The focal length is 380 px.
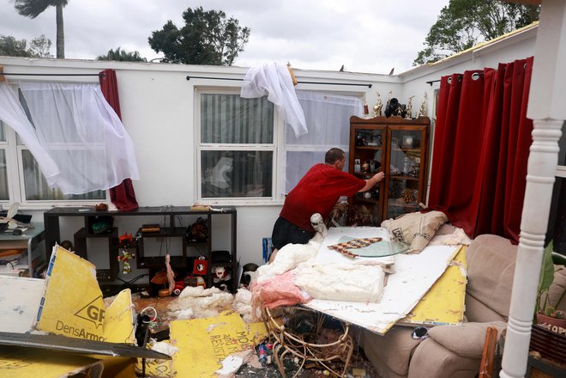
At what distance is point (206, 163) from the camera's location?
4.68m

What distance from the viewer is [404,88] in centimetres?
492

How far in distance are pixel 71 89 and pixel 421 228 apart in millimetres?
3958

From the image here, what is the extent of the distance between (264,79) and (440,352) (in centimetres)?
323

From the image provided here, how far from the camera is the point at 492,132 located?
3162 mm

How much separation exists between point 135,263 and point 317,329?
95.1 inches

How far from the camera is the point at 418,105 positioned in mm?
4602

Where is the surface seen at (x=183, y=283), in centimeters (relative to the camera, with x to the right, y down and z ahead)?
(-112, 107, 431)

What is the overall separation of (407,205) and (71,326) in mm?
3540

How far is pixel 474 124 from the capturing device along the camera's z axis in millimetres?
3521

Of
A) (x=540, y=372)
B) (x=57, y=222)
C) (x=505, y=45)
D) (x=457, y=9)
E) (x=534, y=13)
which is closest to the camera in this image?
(x=540, y=372)

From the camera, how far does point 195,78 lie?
4.40 metres

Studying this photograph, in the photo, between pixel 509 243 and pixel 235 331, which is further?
pixel 235 331

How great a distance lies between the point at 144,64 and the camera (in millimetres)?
4277

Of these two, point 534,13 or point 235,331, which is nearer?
point 235,331

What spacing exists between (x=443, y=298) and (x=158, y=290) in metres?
3.02

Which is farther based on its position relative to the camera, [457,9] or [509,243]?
[457,9]

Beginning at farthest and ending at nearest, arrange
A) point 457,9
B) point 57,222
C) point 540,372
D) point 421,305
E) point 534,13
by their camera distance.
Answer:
1. point 457,9
2. point 534,13
3. point 57,222
4. point 421,305
5. point 540,372

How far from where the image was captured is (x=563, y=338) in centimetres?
182

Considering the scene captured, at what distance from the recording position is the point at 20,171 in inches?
169

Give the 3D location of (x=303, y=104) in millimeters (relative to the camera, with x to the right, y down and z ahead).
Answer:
(247, -1036, 4676)

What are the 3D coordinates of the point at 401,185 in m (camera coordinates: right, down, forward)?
(1.41, -0.05, 4.53)

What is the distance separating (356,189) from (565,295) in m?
2.05
